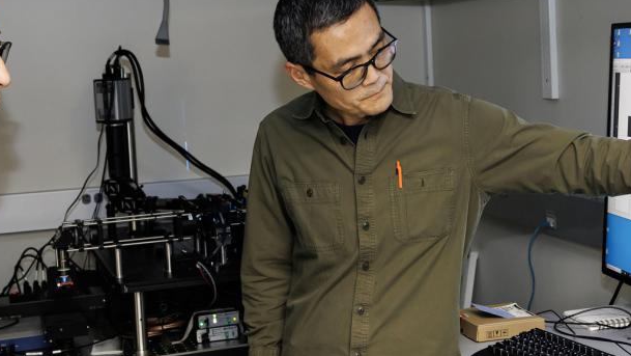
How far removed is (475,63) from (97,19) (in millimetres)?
1201

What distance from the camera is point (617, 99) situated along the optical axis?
74.4 inches

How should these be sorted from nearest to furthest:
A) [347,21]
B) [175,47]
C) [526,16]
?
1. [347,21]
2. [526,16]
3. [175,47]

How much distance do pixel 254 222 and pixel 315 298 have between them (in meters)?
0.22

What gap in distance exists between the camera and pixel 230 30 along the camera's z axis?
3.12 m

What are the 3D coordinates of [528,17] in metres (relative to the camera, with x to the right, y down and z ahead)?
(0.59, -0.44, 2.57)

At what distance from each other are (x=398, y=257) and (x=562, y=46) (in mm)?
1038

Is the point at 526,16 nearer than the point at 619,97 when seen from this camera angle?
No

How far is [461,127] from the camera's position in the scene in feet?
5.52

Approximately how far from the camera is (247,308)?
1844 millimetres

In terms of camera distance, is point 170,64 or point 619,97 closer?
point 619,97

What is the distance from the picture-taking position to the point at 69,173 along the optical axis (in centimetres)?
301

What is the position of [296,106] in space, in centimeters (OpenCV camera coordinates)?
(-4, -14, 181)

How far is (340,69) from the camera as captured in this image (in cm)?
160

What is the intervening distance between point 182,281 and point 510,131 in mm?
923

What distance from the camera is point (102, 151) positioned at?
302 cm

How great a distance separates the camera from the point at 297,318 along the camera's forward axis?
1.73m

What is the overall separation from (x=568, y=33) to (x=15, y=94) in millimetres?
1680

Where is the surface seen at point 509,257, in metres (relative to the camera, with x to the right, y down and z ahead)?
(0.57, 0.24, 2.81)

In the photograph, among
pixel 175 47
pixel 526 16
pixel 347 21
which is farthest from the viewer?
pixel 175 47

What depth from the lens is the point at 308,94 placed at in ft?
6.04

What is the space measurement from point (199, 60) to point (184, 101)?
5.6 inches

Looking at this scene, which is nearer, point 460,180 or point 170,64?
point 460,180
